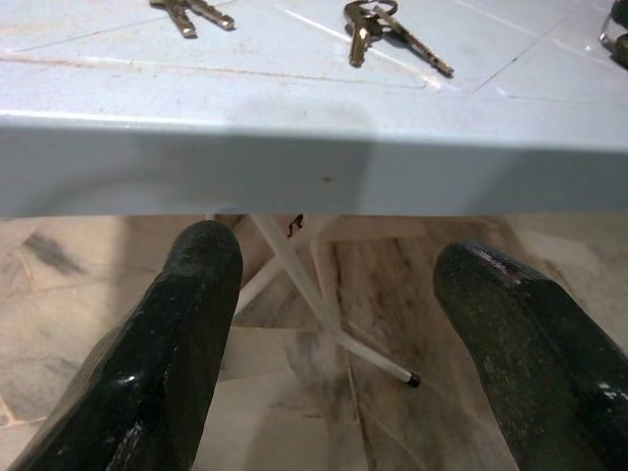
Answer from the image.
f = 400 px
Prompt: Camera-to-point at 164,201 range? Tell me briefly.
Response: 13.7 cm from the camera.

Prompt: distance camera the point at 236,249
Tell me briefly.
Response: 10.1 cm or so.

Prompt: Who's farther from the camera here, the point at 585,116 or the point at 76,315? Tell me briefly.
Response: The point at 76,315 is the farther one.

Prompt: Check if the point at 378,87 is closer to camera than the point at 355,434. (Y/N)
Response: Y

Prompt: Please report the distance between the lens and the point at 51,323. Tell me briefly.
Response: Looks like 80.0 cm.

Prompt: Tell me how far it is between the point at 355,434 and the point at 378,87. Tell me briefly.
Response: My estimate is 78.6 cm.

